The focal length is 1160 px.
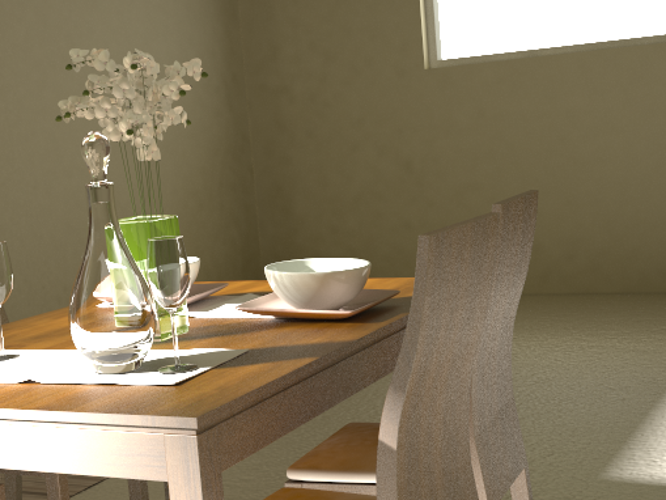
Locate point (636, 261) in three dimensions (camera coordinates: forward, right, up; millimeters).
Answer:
(7403, 1892, -70)

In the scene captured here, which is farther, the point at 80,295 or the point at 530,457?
the point at 530,457

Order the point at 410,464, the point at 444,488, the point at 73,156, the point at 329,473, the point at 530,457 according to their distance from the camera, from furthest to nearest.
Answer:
1. the point at 73,156
2. the point at 530,457
3. the point at 329,473
4. the point at 444,488
5. the point at 410,464

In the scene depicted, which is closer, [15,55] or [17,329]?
[17,329]

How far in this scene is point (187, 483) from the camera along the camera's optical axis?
67.1 inches

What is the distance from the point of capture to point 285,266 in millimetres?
2613

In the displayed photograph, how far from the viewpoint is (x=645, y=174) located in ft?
24.0

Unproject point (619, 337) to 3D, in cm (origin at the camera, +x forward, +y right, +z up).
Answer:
(609, 147, -45)

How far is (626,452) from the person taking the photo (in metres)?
4.07

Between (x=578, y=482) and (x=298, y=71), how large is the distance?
4.96 m

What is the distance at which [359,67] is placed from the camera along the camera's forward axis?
8003 mm

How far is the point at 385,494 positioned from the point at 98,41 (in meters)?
5.37

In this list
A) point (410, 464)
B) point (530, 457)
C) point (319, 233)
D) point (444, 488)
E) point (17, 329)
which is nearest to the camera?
point (410, 464)

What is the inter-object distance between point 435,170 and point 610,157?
115cm

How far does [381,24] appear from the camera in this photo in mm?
7894

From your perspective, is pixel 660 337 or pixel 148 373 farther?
pixel 660 337

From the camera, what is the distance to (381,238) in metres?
8.09

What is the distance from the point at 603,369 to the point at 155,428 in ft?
12.9

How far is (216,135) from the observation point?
798cm

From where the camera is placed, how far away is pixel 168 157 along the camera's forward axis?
7.42 metres

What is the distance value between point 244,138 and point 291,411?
6486 mm

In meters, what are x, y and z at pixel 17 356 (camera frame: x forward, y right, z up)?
(2.27, -0.63, -0.21)

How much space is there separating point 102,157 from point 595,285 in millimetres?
5909
